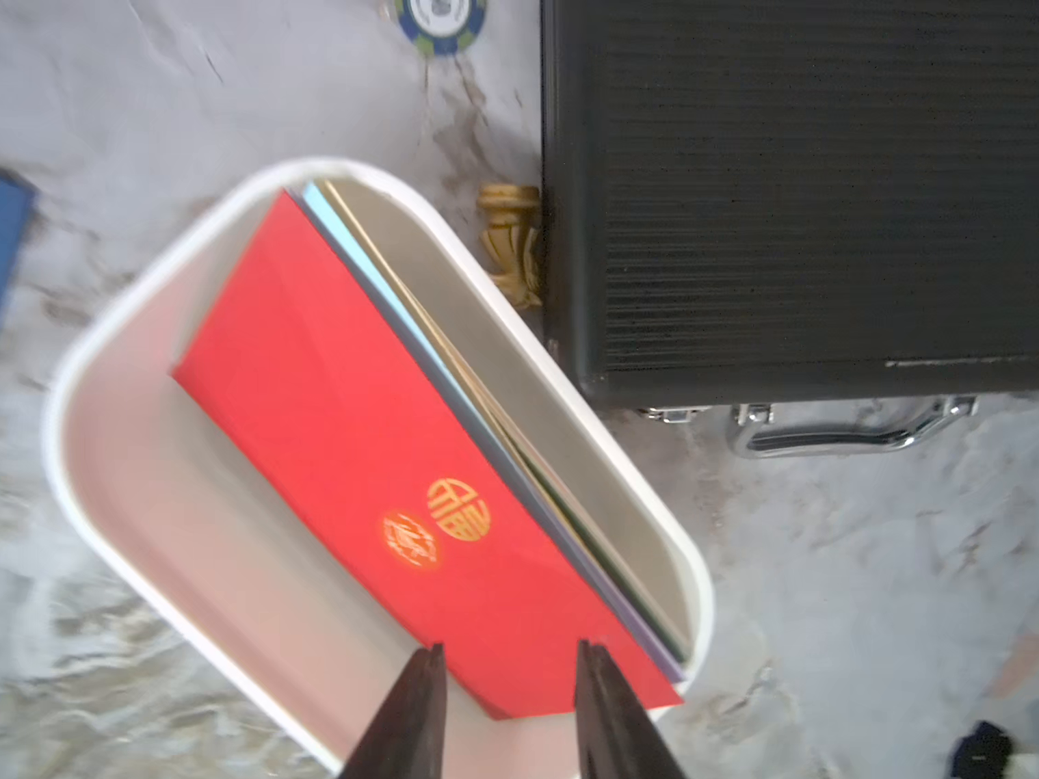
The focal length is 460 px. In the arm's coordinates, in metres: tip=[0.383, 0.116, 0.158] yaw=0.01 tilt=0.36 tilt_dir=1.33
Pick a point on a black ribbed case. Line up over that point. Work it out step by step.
Black ribbed case: at (860, 213)
Going straight down, the gripper lands at: (494, 533)
Offset right in the picture ≈ 0.135 m
Offset up in the picture ≈ 0.111 m
Picture right, in the arm's axes = (cos(yaw), sin(yaw)) = (cos(0.01), sin(0.01)) = (1.000, 0.010)
Picture up, in the arm's axes = (-sin(yaw), cos(yaw)) = (-0.010, 1.000)
Move = offset right × picture right + offset up × picture up = 0.135 × (1.000, 0.010) + 0.111 × (-0.010, 1.000) = (0.134, 0.112) m
Target = tip + move = (0.383, 0.116) + (0.134, 0.112) = (0.517, 0.228) m
Distance to move = √(0.134² + 0.112²) = 0.175 m
Lined up before moving (within 0.02 m)? 0.175 ≥ 0.02, so no
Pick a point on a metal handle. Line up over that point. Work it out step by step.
Metal handle: at (845, 433)
Going straight down, the gripper lands at: (494, 533)
Offset right in the picture ≈ 0.194 m
Offset up in the picture ≈ 0.022 m
Picture right, in the arm's axes = (cos(yaw), sin(yaw)) = (cos(0.01), sin(0.01)) = (1.000, 0.010)
Picture up, in the arm's axes = (-sin(yaw), cos(yaw)) = (-0.010, 1.000)
Move = offset right × picture right + offset up × picture up = 0.194 × (1.000, 0.010) + 0.022 × (-0.010, 1.000) = (0.194, 0.024) m
Target = tip + move = (0.383, 0.116) + (0.194, 0.024) = (0.577, 0.140) m
Distance to move = √(0.194² + 0.024²) = 0.195 m
Lined up before moving (within 0.02 m)? 0.195 ≥ 0.02, so no
